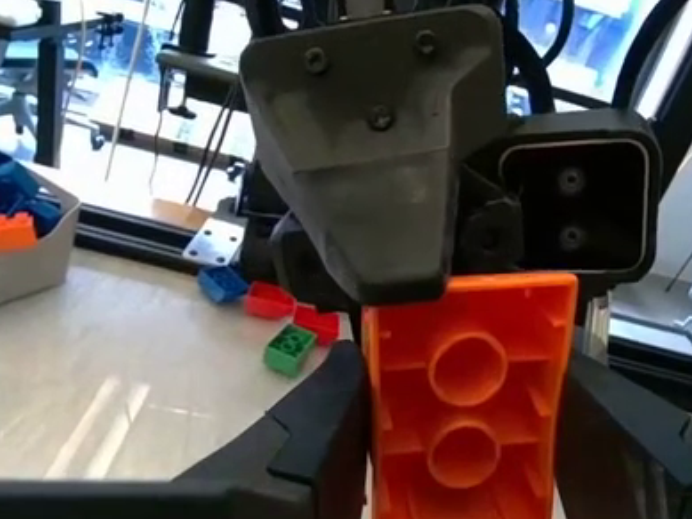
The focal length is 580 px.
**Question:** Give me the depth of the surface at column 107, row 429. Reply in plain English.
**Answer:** 42.5 centimetres, roughly.

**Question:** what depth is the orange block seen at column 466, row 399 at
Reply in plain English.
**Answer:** Close to 8.8 centimetres.

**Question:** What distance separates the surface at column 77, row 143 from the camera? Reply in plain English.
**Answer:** It's 283.2 centimetres away.

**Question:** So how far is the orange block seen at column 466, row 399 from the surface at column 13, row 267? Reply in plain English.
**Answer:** I'd say 50.6 centimetres.

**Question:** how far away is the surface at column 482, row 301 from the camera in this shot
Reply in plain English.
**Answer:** It's about 8.7 centimetres away.

